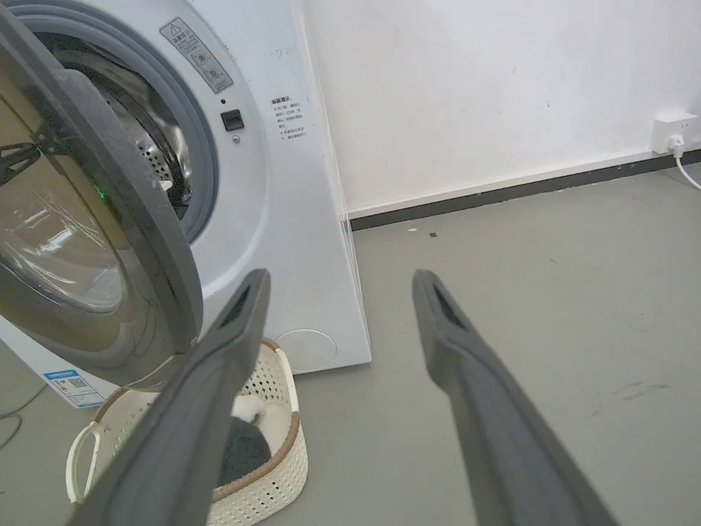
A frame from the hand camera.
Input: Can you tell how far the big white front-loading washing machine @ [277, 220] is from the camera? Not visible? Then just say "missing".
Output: That's 0.47 meters.
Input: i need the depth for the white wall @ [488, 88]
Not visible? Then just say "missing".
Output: 0.89 meters from the camera.
